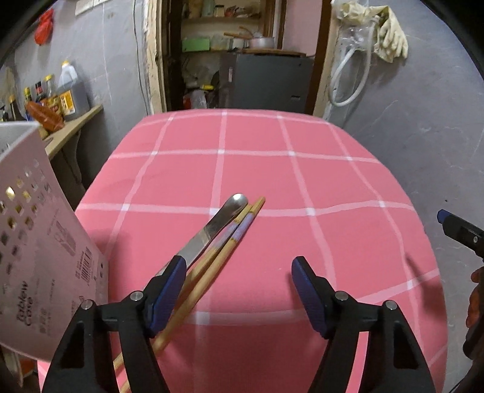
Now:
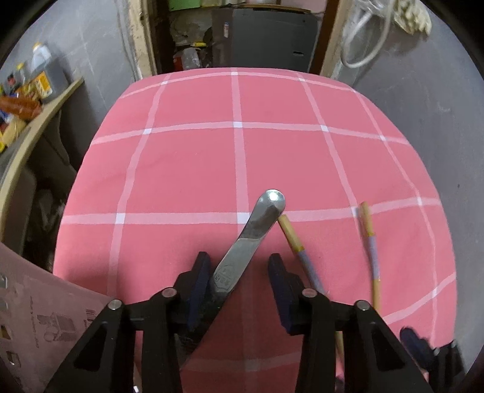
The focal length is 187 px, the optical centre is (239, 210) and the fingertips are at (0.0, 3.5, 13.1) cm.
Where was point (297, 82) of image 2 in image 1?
[274, 119]
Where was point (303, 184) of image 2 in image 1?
[266, 192]
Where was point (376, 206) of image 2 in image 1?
[332, 207]
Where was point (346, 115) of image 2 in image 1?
[315, 143]
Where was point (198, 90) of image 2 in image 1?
[195, 126]
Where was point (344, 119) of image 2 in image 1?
[312, 146]
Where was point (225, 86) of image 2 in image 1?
[216, 123]
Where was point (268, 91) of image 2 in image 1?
[249, 127]
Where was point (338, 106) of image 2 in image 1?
[309, 137]
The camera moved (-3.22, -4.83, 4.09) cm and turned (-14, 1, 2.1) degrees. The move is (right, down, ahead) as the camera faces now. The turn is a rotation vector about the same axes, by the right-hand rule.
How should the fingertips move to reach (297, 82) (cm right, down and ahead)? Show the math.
Same point in image 1: (274, 119)
Lens distortion: too large to triangulate
Depth by eye ≈ 21.8 cm
Right of the camera ≈ 8.6 cm
Down from the camera ≈ -19.0 cm
Offset = (right, down, depth) − fingertips = (8.6, -19.0, 21.8) − (0.0, 3.5, 13.1) = (8.6, -22.5, 8.7) cm
Would the fingertips close on that exact spot? no
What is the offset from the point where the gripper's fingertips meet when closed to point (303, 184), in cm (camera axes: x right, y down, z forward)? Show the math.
Same point in image 1: (266, 192)
Lens distortion: small
Corrected for the turn = (266, 192) rotated by (14, -1, -2.1) degrees = (263, 143)
Disparity in y = 143 − 184 = -41 px
Pixels from centre = 143 − 210 = -67 px
Depth = (focal length × move down − pixels from centre × move ahead) / disparity = (187 × (-4.83) − (-67) × 4.09) / (-41) = (-903.21 − (-274.03)) / (-41) = -629.18 / (-41) = 15.3 cm
Right of the camera ≈ 5.6 cm
Down from the camera ≈ -2.2 cm
Offset = (right, down, depth) − fingertips = (5.6, -2.2, 15.3) − (0.0, 3.5, 13.1) = (5.6, -5.7, 2.2) cm
Would the fingertips close on that exact spot? no
